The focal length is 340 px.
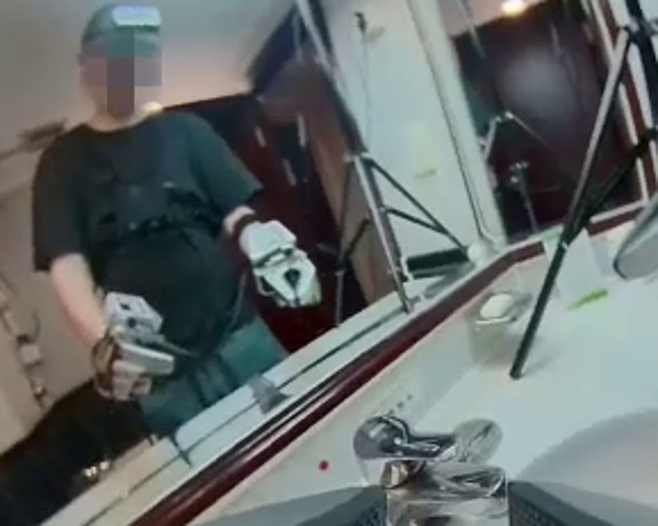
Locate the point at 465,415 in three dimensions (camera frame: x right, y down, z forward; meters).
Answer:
(0.162, 0.191, 0.375)

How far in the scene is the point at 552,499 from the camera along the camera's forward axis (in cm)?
6.6

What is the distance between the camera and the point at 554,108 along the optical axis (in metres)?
0.714

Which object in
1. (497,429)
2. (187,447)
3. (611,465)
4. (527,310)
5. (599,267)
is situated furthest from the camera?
(187,447)

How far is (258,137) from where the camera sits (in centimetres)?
186.7

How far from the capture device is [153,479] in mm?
619

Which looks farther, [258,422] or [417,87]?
[417,87]

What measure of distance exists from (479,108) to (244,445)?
91.9 centimetres

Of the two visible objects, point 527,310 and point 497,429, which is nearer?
point 497,429

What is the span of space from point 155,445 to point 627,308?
104.7cm

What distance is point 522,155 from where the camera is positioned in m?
0.792

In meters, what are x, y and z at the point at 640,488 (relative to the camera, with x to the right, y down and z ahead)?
(0.247, 0.189, 0.167)

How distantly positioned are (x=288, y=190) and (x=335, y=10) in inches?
37.80

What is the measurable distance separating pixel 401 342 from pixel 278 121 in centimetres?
168.7

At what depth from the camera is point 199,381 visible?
856 mm

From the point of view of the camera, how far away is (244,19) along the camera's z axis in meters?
1.445

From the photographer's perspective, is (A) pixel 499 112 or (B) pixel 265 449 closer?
(B) pixel 265 449

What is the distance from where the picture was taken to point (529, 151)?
2.553ft

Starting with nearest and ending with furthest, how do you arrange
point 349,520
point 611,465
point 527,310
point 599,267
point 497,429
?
point 349,520, point 611,465, point 497,429, point 527,310, point 599,267

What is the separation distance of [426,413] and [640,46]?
0.566 m

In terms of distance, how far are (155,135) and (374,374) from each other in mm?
812

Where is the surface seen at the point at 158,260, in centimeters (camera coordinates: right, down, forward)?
(-40.6, -1.2, 83.9)

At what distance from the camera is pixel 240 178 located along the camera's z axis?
971 mm
